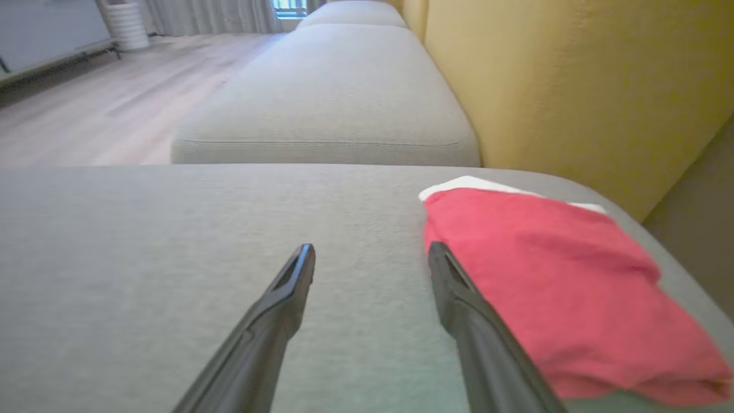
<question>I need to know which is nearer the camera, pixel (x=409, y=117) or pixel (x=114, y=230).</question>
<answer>pixel (x=114, y=230)</answer>
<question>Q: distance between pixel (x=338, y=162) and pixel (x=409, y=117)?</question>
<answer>around 14.9 centimetres</answer>
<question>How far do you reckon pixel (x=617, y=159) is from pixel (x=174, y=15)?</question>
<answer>around 412.0 centimetres</answer>
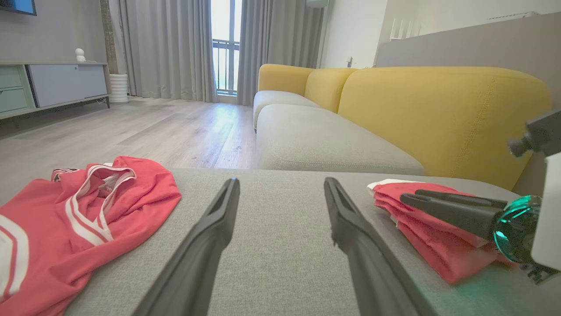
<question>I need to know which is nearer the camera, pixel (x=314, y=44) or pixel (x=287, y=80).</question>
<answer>pixel (x=287, y=80)</answer>
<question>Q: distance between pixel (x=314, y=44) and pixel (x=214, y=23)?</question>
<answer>around 160.3 centimetres</answer>
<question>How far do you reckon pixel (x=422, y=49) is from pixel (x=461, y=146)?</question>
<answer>around 91.9 centimetres</answer>
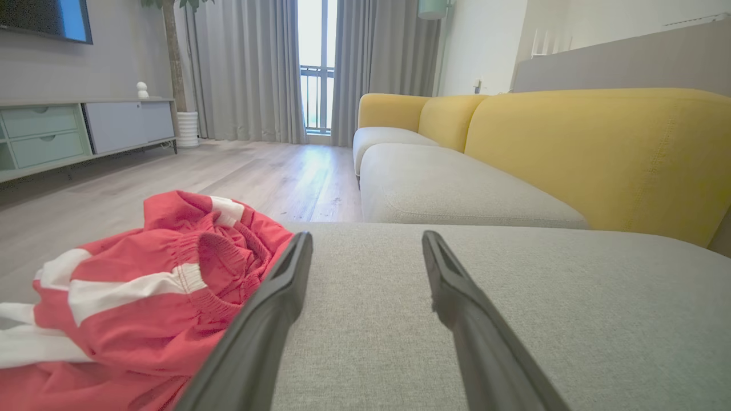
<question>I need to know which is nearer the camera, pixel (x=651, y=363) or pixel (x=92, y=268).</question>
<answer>pixel (x=92, y=268)</answer>
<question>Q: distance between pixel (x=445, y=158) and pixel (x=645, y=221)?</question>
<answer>around 69.6 centimetres</answer>
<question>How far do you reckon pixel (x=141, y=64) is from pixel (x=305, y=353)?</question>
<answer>around 343.9 centimetres</answer>
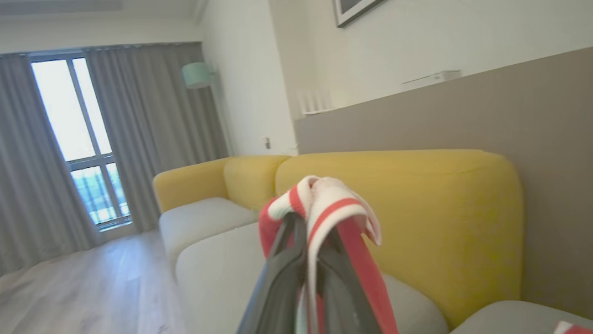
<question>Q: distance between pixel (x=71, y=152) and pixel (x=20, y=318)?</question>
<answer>around 192.5 centimetres</answer>
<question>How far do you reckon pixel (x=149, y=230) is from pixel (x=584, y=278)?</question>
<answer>around 361.2 centimetres</answer>
